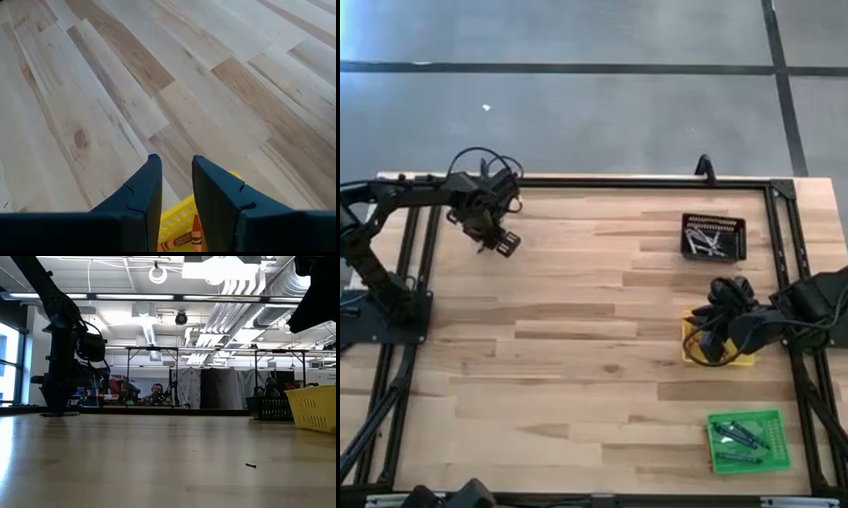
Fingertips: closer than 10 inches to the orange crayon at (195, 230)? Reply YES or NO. YES
